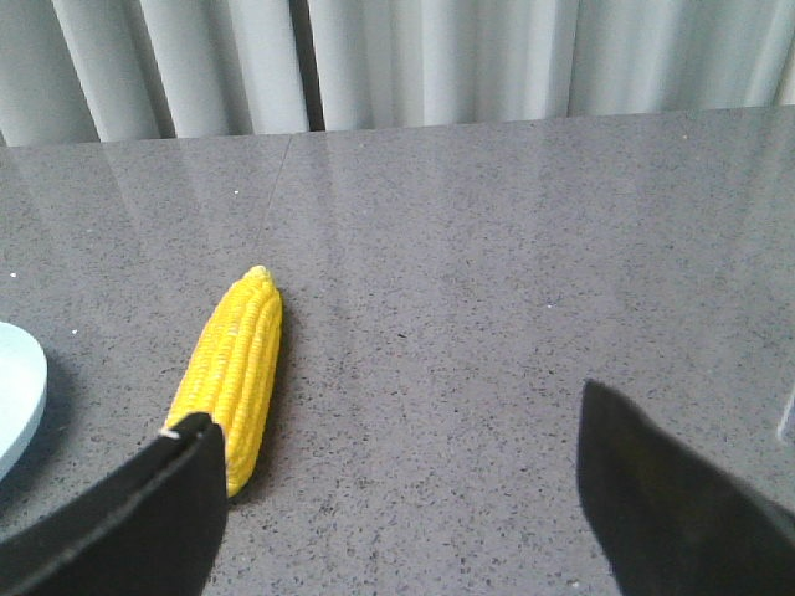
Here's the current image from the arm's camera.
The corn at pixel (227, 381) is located 224mm from the end effector's fingertips.
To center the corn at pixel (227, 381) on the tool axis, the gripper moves 91mm left and 90mm down.
